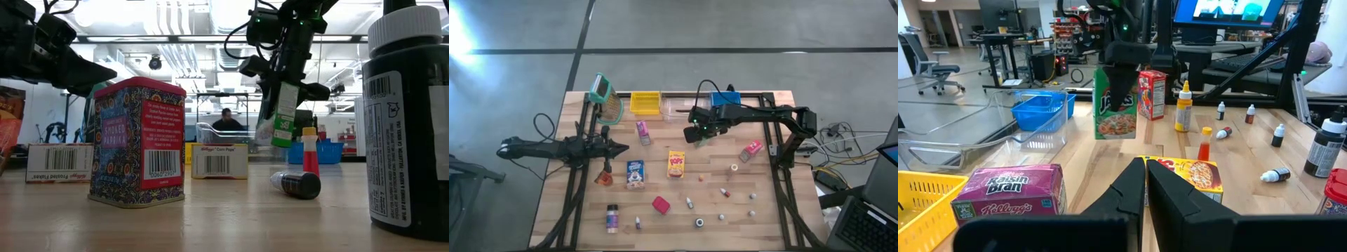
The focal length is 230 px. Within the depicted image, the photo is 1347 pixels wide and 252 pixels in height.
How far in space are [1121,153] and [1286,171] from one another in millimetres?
302

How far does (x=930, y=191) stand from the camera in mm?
329

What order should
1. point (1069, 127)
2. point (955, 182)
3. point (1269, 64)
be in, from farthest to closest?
point (1269, 64) → point (1069, 127) → point (955, 182)

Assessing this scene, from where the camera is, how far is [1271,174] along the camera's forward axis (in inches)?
15.20

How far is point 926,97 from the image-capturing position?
9.282 feet

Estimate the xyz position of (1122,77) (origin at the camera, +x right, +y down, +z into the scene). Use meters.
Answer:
(-0.003, -0.077, 0.350)

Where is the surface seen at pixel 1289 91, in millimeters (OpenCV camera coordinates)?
(499, -110, 682)

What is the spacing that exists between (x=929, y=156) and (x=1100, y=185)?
31.1 centimetres

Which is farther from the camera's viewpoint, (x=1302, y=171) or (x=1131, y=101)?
(x=1302, y=171)

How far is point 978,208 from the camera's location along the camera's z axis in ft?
0.577

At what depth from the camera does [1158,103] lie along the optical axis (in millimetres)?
627

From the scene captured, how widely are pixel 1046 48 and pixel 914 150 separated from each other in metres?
3.767

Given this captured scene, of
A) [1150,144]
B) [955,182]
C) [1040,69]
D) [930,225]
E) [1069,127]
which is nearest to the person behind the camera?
[930,225]

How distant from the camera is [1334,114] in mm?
367

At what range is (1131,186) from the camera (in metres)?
0.075

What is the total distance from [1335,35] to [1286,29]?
2484 mm

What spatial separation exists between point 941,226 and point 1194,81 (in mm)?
943

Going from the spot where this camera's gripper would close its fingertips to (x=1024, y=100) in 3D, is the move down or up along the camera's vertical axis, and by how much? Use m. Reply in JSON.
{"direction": "up", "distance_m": 0.096}

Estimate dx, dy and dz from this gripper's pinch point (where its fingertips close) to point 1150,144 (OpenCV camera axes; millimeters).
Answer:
(50, 18, 409)

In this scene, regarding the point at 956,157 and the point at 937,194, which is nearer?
the point at 937,194

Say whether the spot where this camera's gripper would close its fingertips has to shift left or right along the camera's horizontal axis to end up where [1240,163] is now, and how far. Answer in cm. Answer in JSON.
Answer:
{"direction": "right", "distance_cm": 22.0}

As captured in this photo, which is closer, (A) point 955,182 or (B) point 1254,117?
(A) point 955,182

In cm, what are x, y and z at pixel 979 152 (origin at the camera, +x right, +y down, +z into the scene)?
(-27.5, 4.7, 42.5)

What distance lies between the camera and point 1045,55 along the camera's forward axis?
3376mm

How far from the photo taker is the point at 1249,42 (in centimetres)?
113.7

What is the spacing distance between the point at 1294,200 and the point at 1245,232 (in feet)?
1.371

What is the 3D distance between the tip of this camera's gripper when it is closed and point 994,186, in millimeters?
137
